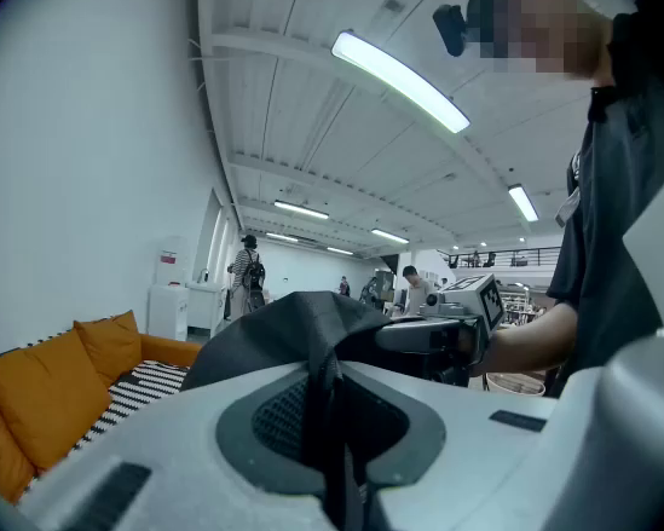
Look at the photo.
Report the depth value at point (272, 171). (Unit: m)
2.575 metres

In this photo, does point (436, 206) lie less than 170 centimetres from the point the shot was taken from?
no

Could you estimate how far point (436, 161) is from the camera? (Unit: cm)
204.4 centimetres

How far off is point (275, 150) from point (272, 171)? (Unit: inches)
13.6 inches

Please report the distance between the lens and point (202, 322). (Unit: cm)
221.5 centimetres

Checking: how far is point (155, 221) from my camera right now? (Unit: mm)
1171 millimetres

